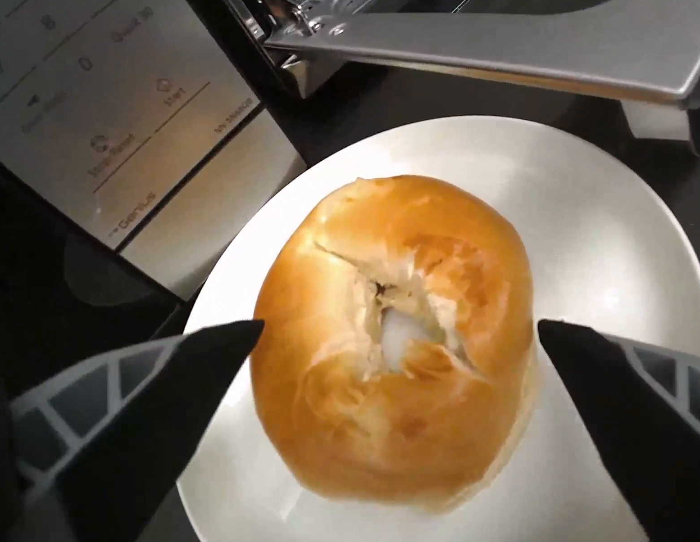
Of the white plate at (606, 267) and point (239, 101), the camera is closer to the white plate at (606, 267).
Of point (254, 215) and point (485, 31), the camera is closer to point (485, 31).
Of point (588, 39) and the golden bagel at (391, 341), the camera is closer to point (588, 39).
